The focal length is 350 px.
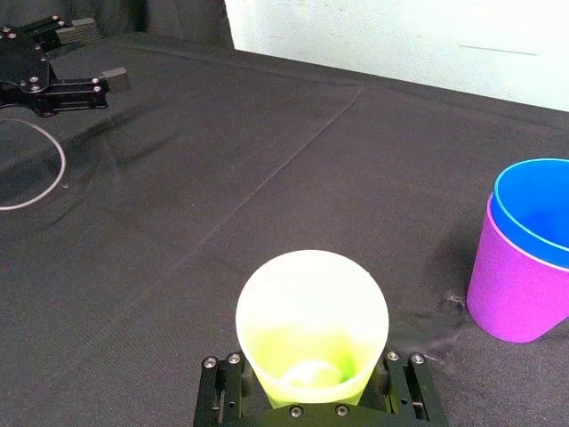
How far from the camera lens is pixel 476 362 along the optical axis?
0.647 ft

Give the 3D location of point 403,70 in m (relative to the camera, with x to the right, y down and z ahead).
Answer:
(0.235, -0.303, 0.710)

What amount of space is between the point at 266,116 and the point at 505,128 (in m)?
0.258

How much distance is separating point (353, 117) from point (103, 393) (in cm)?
34.2

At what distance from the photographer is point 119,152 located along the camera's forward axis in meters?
0.401

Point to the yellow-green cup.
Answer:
(311, 330)

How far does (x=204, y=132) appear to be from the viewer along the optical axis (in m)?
0.413

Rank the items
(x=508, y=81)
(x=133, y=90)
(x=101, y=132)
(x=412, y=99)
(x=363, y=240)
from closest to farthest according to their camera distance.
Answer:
1. (x=363, y=240)
2. (x=412, y=99)
3. (x=101, y=132)
4. (x=133, y=90)
5. (x=508, y=81)

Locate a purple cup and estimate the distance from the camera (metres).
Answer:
(516,285), 0.164 metres

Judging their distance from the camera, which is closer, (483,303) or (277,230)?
(483,303)

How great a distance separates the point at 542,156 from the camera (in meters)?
0.314

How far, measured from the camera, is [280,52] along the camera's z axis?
0.879 metres

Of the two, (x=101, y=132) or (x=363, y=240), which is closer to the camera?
(x=363, y=240)

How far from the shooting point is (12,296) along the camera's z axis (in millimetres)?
269

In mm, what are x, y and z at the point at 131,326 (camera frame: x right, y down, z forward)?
(-108, 74, 240)

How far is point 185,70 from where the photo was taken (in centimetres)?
55.4

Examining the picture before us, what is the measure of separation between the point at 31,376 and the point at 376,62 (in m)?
0.758

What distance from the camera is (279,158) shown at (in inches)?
14.08

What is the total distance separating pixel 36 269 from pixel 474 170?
0.386 meters
